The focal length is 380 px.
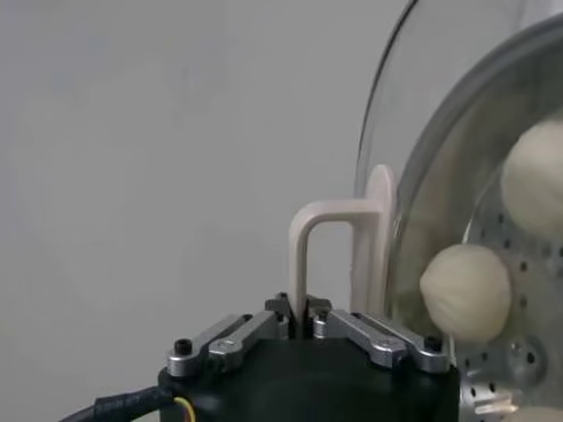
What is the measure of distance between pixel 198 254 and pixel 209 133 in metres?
0.176

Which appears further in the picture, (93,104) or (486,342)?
(93,104)

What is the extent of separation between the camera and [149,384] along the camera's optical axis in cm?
59.3

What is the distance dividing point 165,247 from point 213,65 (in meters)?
0.266

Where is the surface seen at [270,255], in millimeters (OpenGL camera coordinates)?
(-18, -66, -566)

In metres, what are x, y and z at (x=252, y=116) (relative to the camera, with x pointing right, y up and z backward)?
(-0.040, 0.132, -0.530)

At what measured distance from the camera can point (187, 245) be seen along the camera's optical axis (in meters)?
0.556

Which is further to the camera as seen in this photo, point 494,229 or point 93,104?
point 93,104

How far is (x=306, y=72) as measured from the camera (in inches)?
20.66

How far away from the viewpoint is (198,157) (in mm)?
535

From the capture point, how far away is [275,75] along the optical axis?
0.523 meters

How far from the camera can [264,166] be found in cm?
54.3

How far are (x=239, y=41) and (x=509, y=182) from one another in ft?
1.329

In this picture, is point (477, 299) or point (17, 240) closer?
point (477, 299)

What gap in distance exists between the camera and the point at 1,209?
0.532 m

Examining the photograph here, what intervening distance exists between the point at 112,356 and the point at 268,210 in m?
0.336

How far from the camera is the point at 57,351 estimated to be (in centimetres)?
57.3

